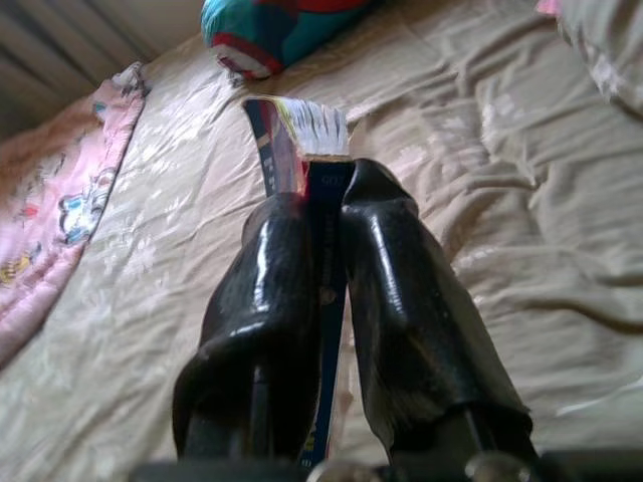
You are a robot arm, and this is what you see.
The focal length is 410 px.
Which sits further from the lens, the point at x=172, y=95 or the point at x=30, y=284? -> The point at x=172, y=95
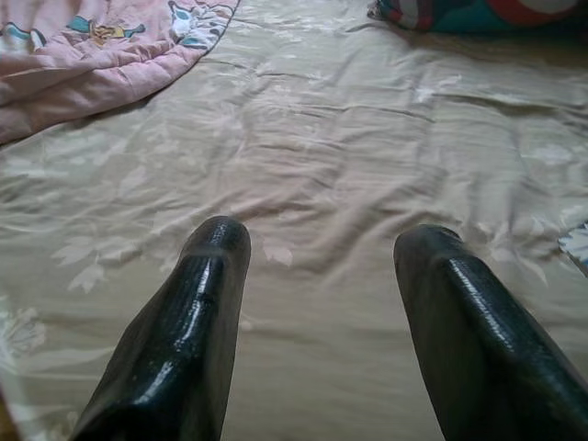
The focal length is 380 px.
Which sits further from the lens, the point at x=24, y=129 or the point at x=218, y=232? -> The point at x=24, y=129
